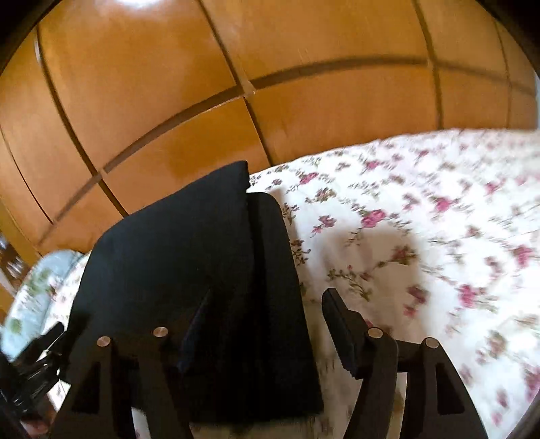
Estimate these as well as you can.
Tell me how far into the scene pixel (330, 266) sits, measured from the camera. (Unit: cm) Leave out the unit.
16.4
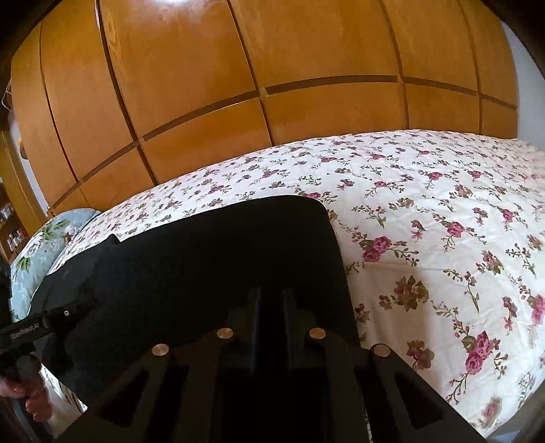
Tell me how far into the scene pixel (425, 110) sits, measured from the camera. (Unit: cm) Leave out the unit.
39.4
